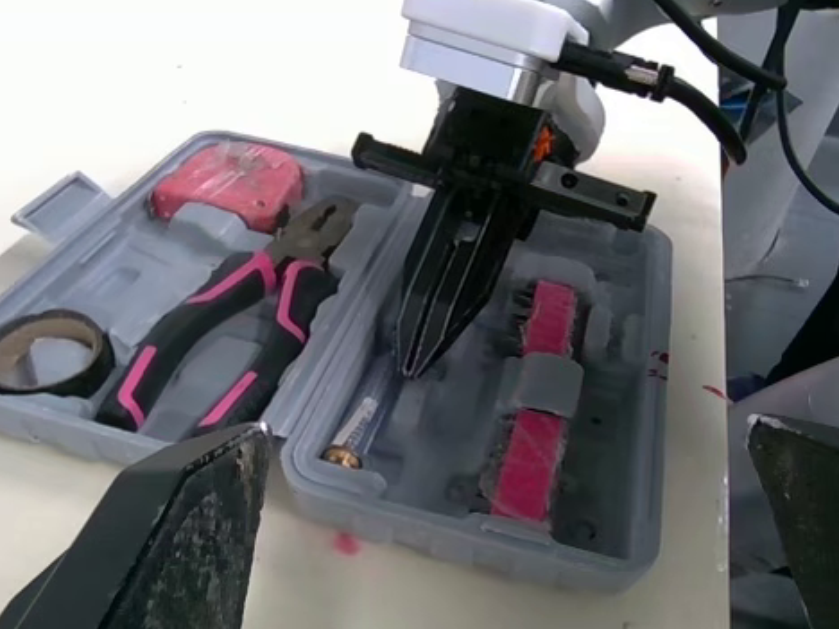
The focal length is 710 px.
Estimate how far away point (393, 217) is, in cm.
31.5
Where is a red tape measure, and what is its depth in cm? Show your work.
Pixel: (224, 183)
Endpoints: (168, 175), (302, 193)
Size in pixels = sqrt((302 - 168)^2 + (193 - 175)^2) = 135 px
True size ≈ 6.0 cm
Depth = focal length * true size / size in pixels = 710 * 6.0 / 135 = 31.6 cm
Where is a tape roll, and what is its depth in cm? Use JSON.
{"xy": [2, 362], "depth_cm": 22.7}
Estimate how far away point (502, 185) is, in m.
0.233
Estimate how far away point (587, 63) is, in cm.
18.6
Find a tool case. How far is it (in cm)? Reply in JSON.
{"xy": [463, 547], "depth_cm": 20.2}
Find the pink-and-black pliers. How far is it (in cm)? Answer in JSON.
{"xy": [246, 294], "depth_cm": 26.7}
